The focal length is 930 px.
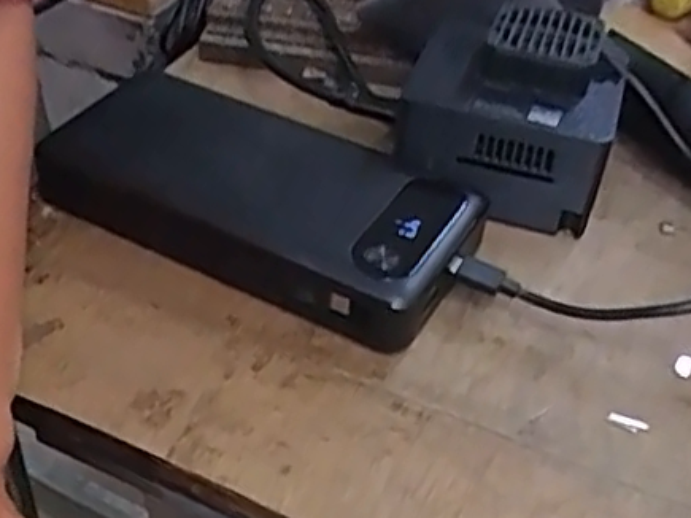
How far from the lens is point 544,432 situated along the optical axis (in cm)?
28.2

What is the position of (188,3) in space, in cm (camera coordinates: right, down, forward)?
(-8.7, -14.0, 50.9)

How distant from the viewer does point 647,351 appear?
310 millimetres

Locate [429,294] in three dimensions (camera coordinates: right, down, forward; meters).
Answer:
(0.027, 0.011, 0.296)

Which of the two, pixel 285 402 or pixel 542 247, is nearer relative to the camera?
pixel 285 402

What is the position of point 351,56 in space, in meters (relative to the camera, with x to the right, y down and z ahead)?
(0.003, -0.092, 0.424)

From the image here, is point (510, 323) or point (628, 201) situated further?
point (628, 201)

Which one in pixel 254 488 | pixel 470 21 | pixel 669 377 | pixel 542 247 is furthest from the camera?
pixel 470 21

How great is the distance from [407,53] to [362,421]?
200 mm

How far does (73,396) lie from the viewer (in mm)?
281

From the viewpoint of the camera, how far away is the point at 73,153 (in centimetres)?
32.9

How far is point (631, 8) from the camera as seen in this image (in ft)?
1.57

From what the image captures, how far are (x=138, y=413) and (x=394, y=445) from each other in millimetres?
77

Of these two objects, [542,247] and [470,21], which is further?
[470,21]

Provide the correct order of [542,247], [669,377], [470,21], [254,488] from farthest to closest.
[470,21], [542,247], [669,377], [254,488]

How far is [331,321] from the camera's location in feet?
1.00

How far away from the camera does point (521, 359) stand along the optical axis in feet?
1.00

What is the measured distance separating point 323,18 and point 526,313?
19.0 cm

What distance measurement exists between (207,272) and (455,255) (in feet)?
0.28

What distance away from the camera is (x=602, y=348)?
0.31 metres

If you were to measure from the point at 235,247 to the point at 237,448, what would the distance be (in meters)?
0.07

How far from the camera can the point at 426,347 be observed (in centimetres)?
30.7

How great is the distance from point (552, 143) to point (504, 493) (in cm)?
12.3
